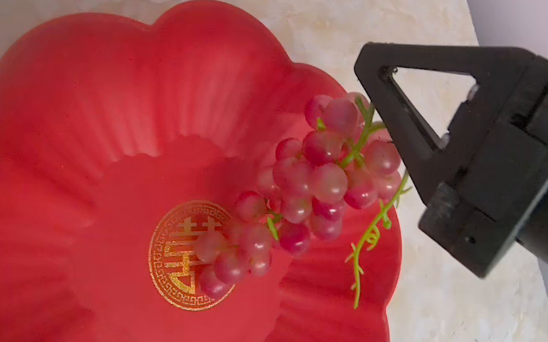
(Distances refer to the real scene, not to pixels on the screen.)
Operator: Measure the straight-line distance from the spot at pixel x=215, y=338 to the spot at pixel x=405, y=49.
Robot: About 185 millimeters.
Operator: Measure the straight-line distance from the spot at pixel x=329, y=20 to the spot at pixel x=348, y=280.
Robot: About 208 millimeters.
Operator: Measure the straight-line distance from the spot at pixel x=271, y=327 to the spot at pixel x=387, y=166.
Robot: About 129 millimeters.
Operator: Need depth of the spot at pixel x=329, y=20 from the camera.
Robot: About 360 millimeters.
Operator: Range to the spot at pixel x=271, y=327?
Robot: About 277 millimeters.
